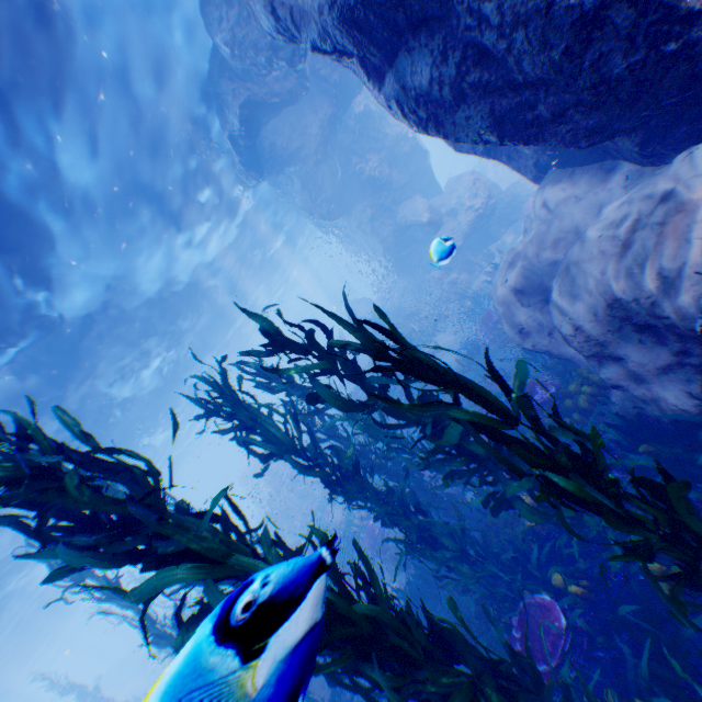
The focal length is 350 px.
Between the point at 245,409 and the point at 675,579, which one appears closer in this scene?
the point at 675,579

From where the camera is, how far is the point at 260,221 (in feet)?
74.9

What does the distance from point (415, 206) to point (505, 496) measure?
1800cm

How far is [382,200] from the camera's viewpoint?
1988cm

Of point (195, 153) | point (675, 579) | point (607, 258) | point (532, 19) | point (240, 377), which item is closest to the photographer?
point (675, 579)

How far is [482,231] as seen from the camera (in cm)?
1864

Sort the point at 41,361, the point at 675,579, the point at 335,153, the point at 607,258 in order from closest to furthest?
the point at 675,579, the point at 607,258, the point at 41,361, the point at 335,153

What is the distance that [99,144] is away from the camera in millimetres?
8711

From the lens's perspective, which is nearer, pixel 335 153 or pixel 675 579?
pixel 675 579

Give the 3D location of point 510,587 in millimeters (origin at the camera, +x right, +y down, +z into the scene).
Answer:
(2636, 3904, 5797)

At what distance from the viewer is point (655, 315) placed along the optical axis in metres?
3.77

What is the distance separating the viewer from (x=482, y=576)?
18.6ft

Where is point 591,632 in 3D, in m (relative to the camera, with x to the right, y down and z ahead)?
(3.04, 3.55, 4.43)

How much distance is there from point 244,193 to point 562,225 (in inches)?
634

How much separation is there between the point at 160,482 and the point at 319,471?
9.40 feet

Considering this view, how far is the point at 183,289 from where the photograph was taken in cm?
1788

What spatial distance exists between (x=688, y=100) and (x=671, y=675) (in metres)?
5.63

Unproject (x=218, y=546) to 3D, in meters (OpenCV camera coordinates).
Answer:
(-0.92, 1.37, 2.45)

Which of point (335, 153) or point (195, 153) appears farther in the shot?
point (335, 153)

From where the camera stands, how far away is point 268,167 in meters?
16.0

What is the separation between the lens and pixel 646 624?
12.6ft

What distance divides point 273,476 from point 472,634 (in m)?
22.1

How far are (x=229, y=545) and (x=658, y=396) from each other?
5301 millimetres
